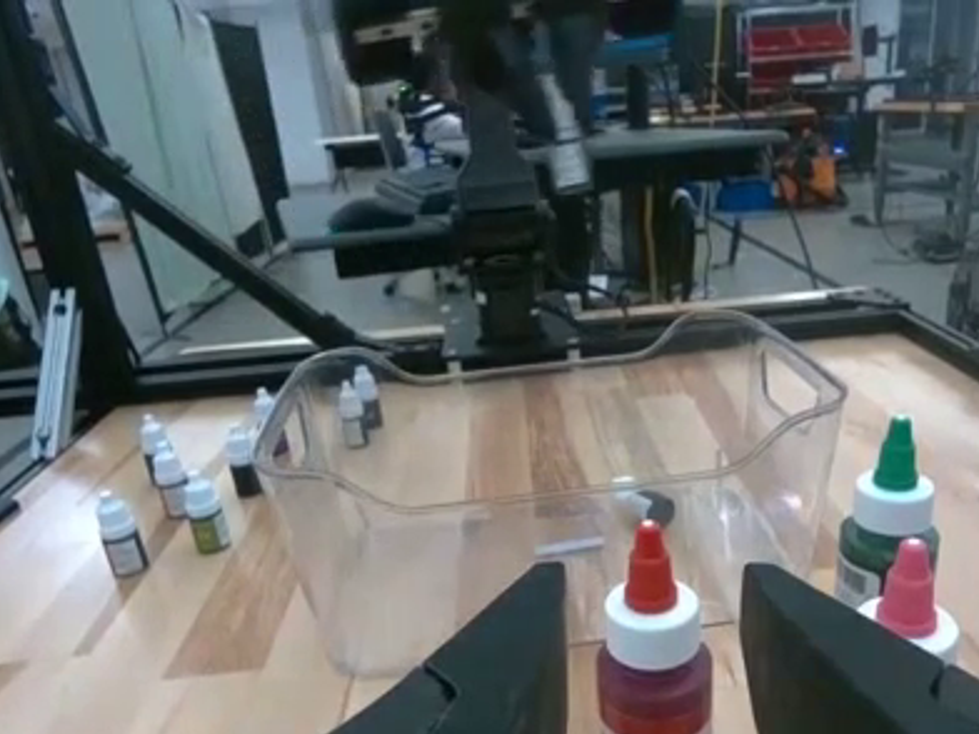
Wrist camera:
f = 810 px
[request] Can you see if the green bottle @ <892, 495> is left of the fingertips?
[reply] No
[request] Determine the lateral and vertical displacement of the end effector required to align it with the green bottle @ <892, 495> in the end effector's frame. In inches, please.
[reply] Right: 4.0in, down: 2.3in
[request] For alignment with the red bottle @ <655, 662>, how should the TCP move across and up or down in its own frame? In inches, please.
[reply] Right: 0.4in, down: 3.0in
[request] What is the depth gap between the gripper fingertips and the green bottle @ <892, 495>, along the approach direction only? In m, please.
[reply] Approximately 0.167m
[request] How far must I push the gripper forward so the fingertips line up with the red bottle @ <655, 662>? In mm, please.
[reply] Approximately 93mm
